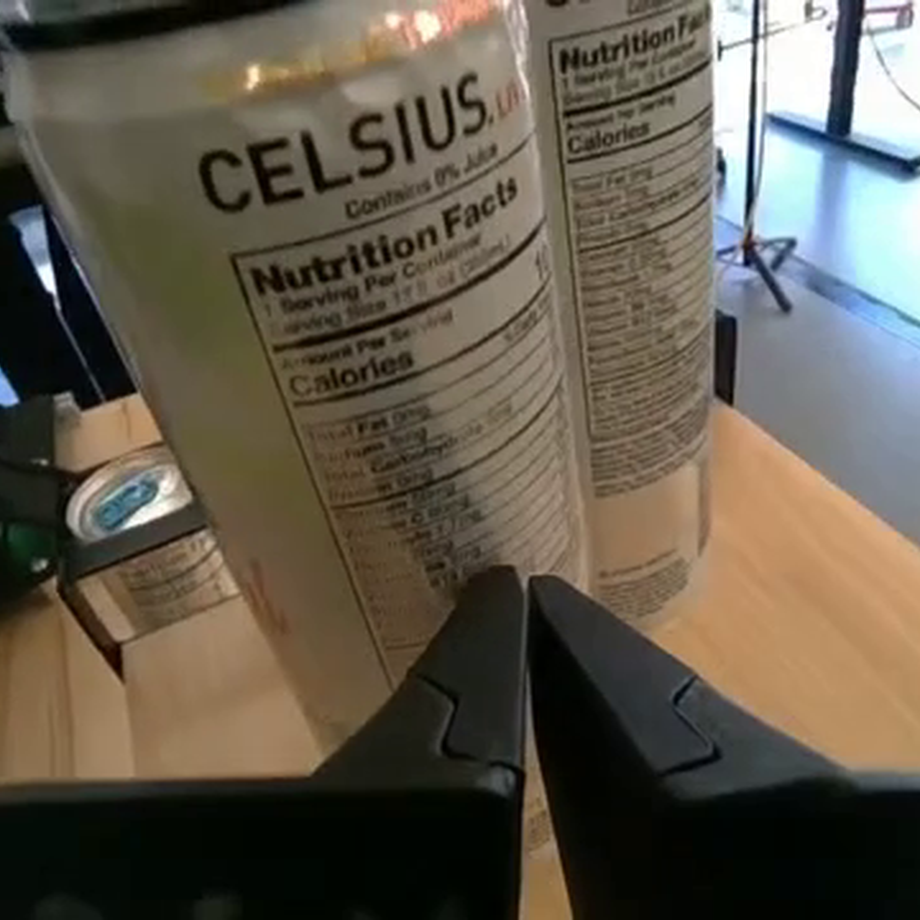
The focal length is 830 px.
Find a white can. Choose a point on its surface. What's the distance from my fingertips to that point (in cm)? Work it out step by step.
Where the fingertips would meet: at (544, 600), depth ≈ 10.9 cm
White can: at (284, 152), depth ≈ 8.1 cm
Forward = object depth − fingertip depth = 8.1 − 10.9 = -2.8 cm
Right of the fingertips ≈ -2.8 cm
Down from the fingertips ≈ -4.9 cm
Total distance = √(forward² + right² + down²) = √((-2.8)² + (-2.8)² + (-4.9)²) = 6.3 cm
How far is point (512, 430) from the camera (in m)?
0.109
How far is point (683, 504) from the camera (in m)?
0.181
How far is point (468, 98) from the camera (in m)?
0.086
